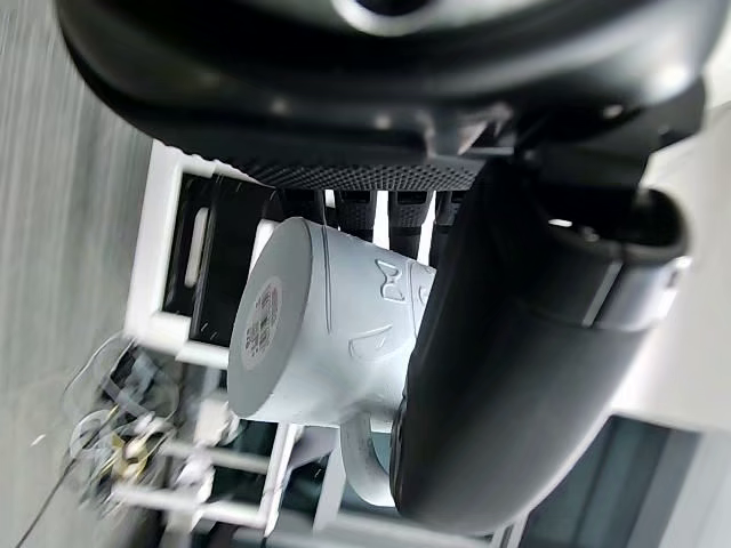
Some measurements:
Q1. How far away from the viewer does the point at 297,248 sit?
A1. 10.1 cm

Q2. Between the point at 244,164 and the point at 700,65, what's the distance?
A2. 7.3 cm

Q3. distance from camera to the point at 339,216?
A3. 13.9 cm

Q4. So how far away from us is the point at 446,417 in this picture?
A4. 5.9 cm

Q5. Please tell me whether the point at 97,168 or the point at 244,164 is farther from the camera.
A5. the point at 97,168

